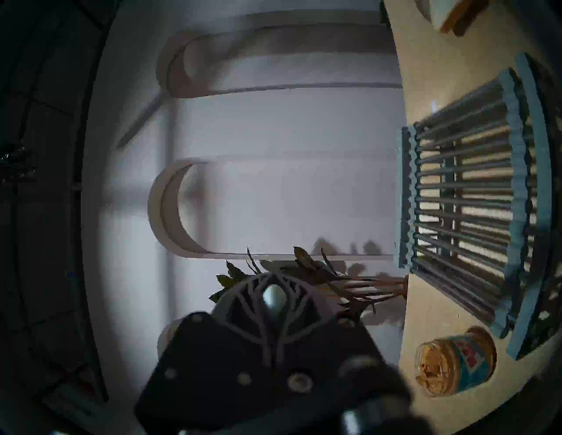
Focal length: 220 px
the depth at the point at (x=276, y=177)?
The camera is 1.760 meters from the point at (x=276, y=177).
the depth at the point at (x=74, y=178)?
The camera is 1.747 meters from the point at (x=74, y=178).
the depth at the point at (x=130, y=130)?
The camera is 1.706 meters from the point at (x=130, y=130).
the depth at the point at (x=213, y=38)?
The camera is 1.815 meters from the point at (x=213, y=38).
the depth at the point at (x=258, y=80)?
The camera is 1.778 meters from the point at (x=258, y=80).
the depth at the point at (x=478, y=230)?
The camera is 0.238 meters from the point at (x=478, y=230).
